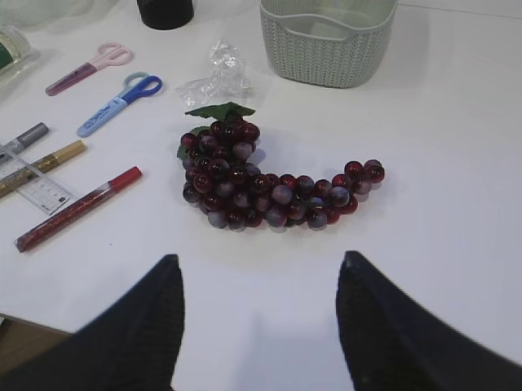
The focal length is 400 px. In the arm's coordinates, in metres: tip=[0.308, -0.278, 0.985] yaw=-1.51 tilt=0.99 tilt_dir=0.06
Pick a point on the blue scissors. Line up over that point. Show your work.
Blue scissors: at (133, 91)
Where the gripper would land: (253, 367)
Offset right in the picture ≈ -0.145 m
Offset up in the picture ≈ 0.318 m
Picture right, in the arm's axes = (cos(yaw), sin(yaw)) = (cos(-1.51), sin(-1.51)) = (0.061, -0.998)
Picture up, in the arm's axes = (-sin(yaw), cos(yaw)) = (0.998, 0.061)
Move = offset right × picture right + offset up × picture up = -0.145 × (0.061, -0.998) + 0.318 × (0.998, 0.061) = (0.309, 0.164) m
Goal = tip + move = (0.308, -0.278) + (0.309, 0.164) = (0.617, -0.114) m
Distance to move = √(0.309² + 0.164²) = 0.350 m
Lined up before moving (within 0.02 m)? 0.350 ≥ 0.02, so no
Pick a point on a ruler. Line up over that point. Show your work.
Ruler: at (46, 195)
Where the gripper would land: (253, 367)
Offset right in the picture ≈ -0.206 m
Offset up in the picture ≈ 0.165 m
Picture right, in the arm's axes = (cos(yaw), sin(yaw)) = (cos(-1.51), sin(-1.51)) = (0.061, -0.998)
Picture up, in the arm's axes = (-sin(yaw), cos(yaw)) = (0.998, 0.061)
Move = offset right × picture right + offset up × picture up = -0.206 × (0.061, -0.998) + 0.165 × (0.998, 0.061) = (0.152, 0.216) m
Goal = tip + move = (0.308, -0.278) + (0.152, 0.216) = (0.460, -0.062) m
Distance to move = √(0.152² + 0.216²) = 0.264 m
Lined up before moving (within 0.02 m)? 0.264 ≥ 0.02, so no
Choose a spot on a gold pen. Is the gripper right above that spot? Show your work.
Gold pen: at (47, 163)
Where the gripper would land: (253, 367)
Offset right in the picture ≈ -0.215 m
Offset up in the picture ≈ 0.203 m
Picture right, in the arm's axes = (cos(yaw), sin(yaw)) = (cos(-1.51), sin(-1.51)) = (0.061, -0.998)
Picture up, in the arm's axes = (-sin(yaw), cos(yaw)) = (0.998, 0.061)
Move = offset right × picture right + offset up × picture up = -0.215 × (0.061, -0.998) + 0.203 × (0.998, 0.061) = (0.189, 0.227) m
Goal = tip + move = (0.308, -0.278) + (0.189, 0.227) = (0.497, -0.051) m
Distance to move = √(0.189² + 0.227²) = 0.295 m
Lined up (within 0.02 m)? 0.295 ≥ 0.02, so no
